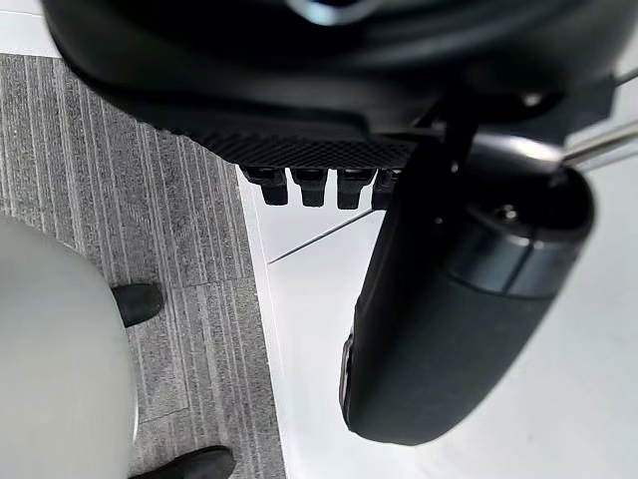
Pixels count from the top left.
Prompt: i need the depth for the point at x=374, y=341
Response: 6.1 centimetres from the camera.

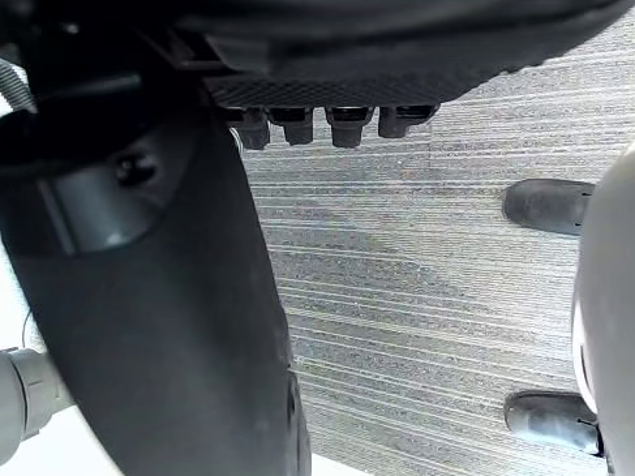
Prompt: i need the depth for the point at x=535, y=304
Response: 53.2 centimetres from the camera.

